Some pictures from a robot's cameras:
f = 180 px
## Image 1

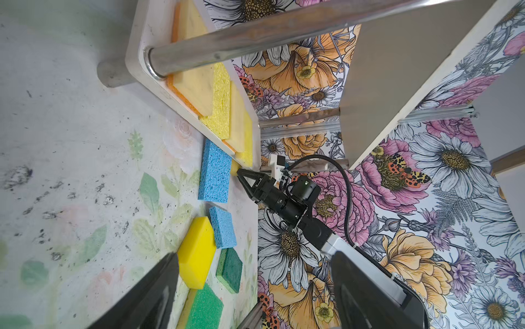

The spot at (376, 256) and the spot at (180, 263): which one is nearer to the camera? Pretty sure it's the spot at (180, 263).
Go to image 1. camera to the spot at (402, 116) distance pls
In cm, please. Close to 25.9 centimeters.
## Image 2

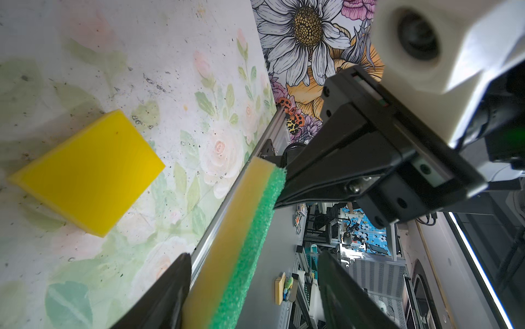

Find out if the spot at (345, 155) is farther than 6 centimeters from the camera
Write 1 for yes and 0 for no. 1
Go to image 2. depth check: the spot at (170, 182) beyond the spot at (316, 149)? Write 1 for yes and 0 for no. 1
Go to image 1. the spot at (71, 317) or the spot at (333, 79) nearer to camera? The spot at (71, 317) is nearer the lens.
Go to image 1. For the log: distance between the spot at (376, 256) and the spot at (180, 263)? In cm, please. About 77.7 centimeters.
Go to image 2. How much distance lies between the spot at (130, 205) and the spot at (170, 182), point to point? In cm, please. It's about 7.3 centimeters.
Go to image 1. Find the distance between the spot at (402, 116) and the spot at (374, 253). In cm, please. Around 68.2 centimeters, point to point.
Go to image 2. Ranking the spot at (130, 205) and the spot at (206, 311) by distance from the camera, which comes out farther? Farther: the spot at (130, 205)
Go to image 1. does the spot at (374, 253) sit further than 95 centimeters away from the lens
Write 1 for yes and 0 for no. 0
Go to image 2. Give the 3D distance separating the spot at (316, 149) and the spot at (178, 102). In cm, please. Straight line: 22.7 centimeters.
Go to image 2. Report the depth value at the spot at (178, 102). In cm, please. Estimated at 26.9 centimeters.
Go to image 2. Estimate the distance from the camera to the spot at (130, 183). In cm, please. 18.0 centimeters.
